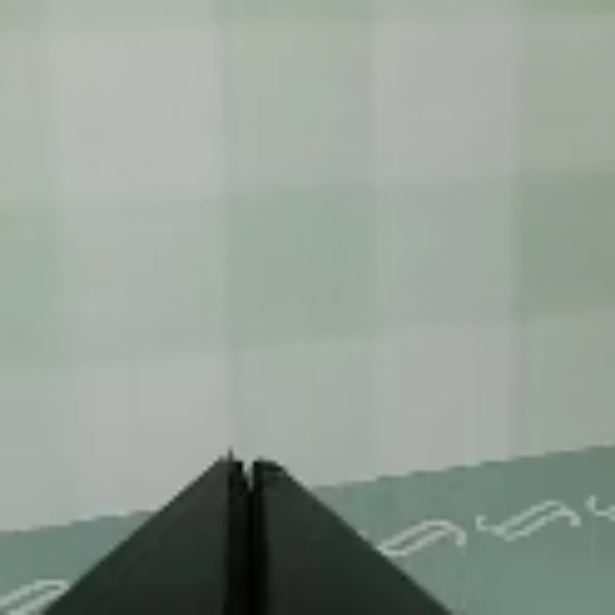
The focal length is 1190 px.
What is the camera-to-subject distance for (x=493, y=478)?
33.0 cm

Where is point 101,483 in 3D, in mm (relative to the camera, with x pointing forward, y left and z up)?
(294, 51, -44)

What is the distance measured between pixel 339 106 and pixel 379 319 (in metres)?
0.056

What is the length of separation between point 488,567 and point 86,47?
179 mm

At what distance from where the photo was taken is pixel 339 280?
30.3 cm

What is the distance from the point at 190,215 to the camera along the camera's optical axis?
287 millimetres

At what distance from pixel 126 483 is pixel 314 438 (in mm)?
50

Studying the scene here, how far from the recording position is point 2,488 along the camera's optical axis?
11.28 inches

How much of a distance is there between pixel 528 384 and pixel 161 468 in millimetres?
103

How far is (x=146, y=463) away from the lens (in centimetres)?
29.7

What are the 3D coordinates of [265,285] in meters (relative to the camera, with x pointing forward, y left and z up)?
(0.297, 0.011, 0.006)

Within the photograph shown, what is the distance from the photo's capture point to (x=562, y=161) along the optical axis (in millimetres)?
315

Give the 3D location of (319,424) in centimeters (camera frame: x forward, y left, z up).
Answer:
(31.0, -0.3, -3.0)

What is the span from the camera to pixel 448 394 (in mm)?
320

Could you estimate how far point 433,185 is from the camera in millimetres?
305

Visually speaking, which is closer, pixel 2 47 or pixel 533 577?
pixel 2 47

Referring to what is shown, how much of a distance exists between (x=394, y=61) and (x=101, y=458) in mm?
121

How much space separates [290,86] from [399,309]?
6.5cm

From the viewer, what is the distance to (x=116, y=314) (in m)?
0.286
